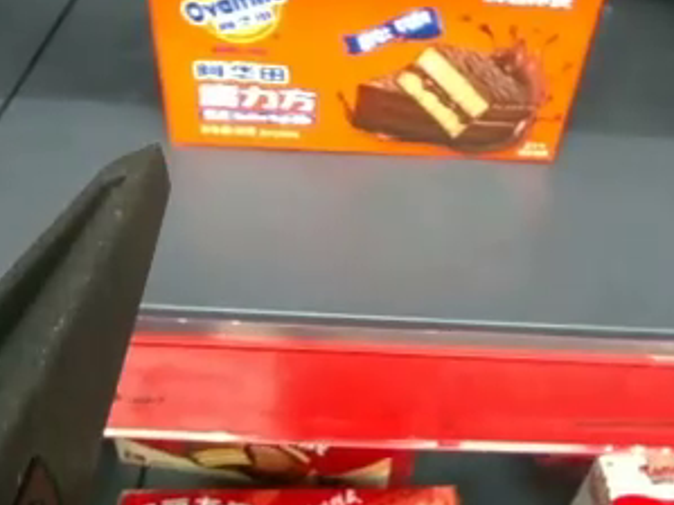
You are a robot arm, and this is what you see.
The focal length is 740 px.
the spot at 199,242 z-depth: 11.6 inches.
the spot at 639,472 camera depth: 21.1 inches.
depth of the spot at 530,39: 11.4 inches.
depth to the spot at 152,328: 10.5 inches.
